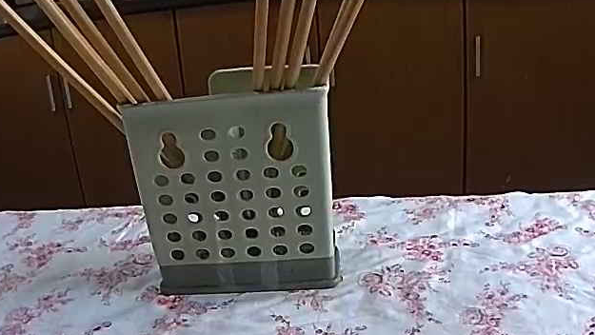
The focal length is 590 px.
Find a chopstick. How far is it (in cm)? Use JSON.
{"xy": [111, 114], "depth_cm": 34.6}
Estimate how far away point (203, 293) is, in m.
0.390
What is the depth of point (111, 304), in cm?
38.1
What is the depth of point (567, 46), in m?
1.382
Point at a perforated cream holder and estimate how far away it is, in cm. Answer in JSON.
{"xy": [233, 166], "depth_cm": 35.1}
